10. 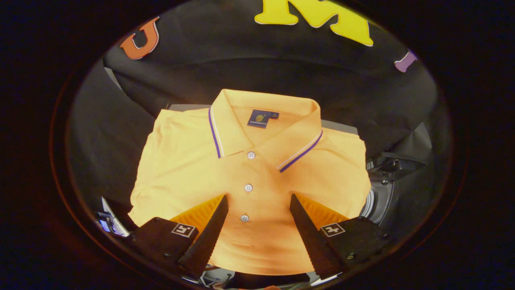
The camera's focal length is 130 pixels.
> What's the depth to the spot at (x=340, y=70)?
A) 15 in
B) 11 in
B
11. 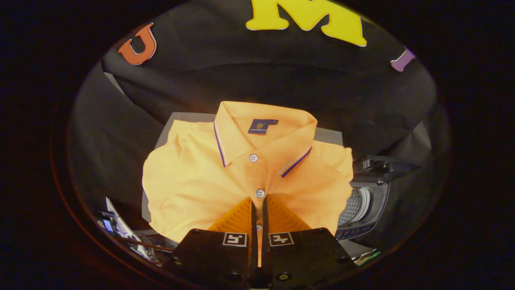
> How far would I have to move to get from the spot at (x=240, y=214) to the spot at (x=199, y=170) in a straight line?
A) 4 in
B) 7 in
A
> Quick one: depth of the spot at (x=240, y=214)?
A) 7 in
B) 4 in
B
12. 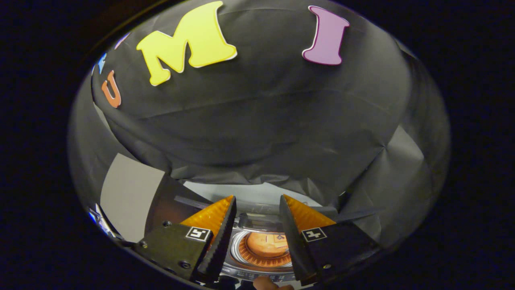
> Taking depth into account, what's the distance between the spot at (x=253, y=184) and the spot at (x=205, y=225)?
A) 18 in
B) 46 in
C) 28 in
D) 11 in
B
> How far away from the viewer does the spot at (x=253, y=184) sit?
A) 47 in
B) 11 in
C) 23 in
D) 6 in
A
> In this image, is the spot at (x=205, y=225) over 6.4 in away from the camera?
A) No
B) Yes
A
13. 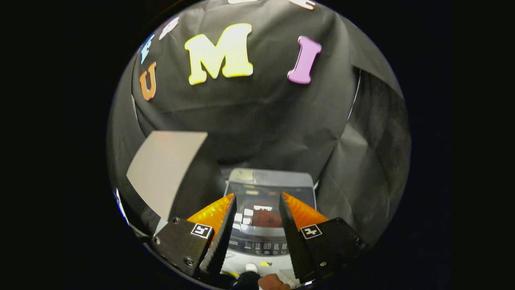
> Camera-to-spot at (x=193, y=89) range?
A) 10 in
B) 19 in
B
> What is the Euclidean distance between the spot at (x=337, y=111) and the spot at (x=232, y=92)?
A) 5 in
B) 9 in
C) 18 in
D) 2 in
C
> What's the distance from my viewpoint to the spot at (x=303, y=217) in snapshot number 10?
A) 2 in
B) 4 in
B
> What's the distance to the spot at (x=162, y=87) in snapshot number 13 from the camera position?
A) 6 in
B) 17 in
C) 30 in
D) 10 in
B
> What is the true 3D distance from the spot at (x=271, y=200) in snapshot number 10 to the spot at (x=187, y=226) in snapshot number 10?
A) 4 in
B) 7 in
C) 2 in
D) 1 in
A
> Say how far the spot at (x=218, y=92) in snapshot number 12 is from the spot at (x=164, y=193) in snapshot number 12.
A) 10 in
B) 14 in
B
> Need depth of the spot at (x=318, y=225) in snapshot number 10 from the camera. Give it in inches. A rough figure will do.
3 in
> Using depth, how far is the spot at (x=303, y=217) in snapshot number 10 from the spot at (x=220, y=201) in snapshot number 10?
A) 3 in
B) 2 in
A
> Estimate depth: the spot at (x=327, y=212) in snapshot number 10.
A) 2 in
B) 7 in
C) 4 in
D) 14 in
C
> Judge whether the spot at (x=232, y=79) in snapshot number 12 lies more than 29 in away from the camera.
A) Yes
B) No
B
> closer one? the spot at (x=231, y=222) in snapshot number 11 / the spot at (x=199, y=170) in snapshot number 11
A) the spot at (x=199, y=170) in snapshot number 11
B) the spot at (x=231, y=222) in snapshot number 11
B
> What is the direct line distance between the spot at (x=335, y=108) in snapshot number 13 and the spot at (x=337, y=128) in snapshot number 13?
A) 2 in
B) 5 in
B
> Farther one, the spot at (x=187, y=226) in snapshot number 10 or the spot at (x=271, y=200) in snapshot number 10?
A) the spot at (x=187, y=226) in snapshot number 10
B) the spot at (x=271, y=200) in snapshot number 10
B
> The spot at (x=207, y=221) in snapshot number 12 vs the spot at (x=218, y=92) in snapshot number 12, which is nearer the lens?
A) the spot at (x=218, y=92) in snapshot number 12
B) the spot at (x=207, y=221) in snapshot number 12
B
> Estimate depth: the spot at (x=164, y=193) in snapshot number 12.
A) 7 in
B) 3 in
A
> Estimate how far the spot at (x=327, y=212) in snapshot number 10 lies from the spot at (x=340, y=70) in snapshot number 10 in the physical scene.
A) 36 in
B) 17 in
B
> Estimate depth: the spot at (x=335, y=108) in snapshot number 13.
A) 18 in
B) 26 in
A
